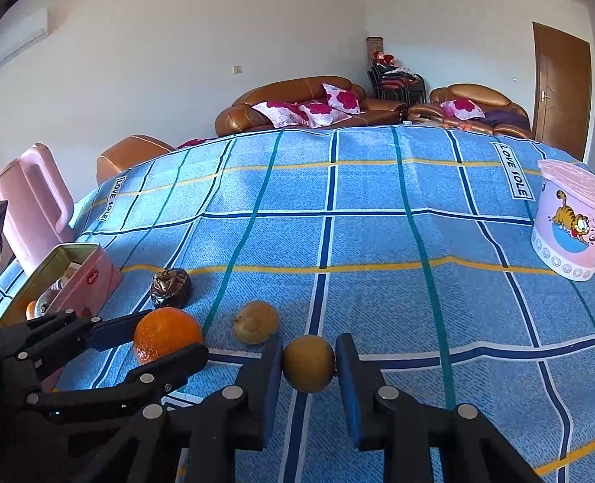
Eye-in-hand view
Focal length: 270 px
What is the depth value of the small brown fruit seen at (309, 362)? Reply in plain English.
Roughly 0.3 feet from the viewpoint.
